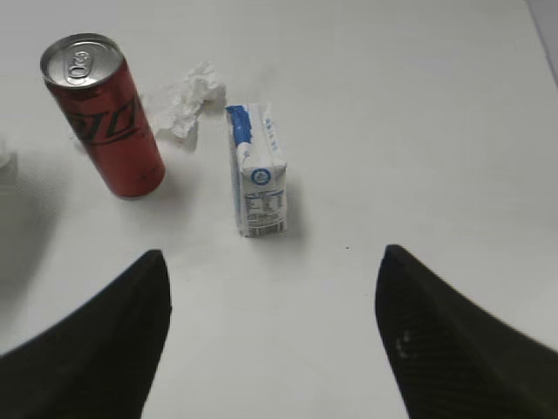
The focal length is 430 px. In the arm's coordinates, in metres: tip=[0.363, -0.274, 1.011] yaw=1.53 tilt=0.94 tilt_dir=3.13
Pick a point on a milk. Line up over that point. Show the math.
Milk: at (257, 170)
Spot straight below the gripper: (284, 378)
Error right in the picture ~ -0.015 m
Error up in the picture ~ 0.122 m
Picture right, in the arm's axes = (cos(yaw), sin(yaw)) = (cos(1.53), sin(1.53)) = (0.041, 0.999)
Picture up, in the arm's axes = (-sin(yaw), cos(yaw)) = (-0.999, 0.041)
Move = error right * picture right + error up * picture up = -0.015 * (0.041, 0.999) + 0.122 * (-0.999, 0.041) = (-0.122, -0.010) m
New position = tip + move = (0.363, -0.274) + (-0.122, -0.010) = (0.241, -0.284) m
Distance to move = sqrt((-0.122)**2 + (-0.010)**2) = 0.122 m
Lined up before the move (within 0.02 m)? 0.122 >= 0.02, so no
